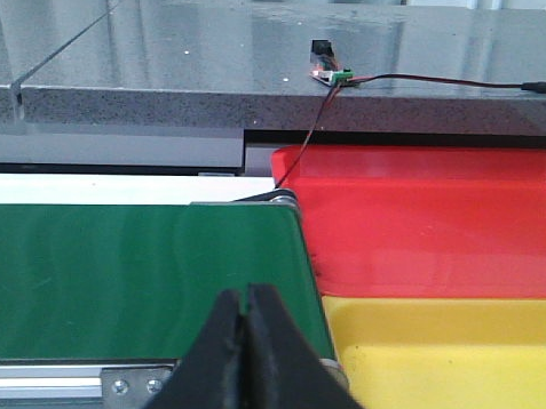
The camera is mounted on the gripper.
how about the red plastic tray near (451, 218), is it farther than 40 inches from the camera
Reply YES or NO. NO
Compute the norm of the vector from the surface at (112, 362) to the red plastic tray near (451, 218). In inches, please. A rough figure will do. Digits only. 15
how about the surface at (389, 397), is it farther than 6 inches from the camera
Reply YES or NO. YES
please estimate depth for the surface at (505, 222)
In inches, please. A rough figure will do. Digits only. 21
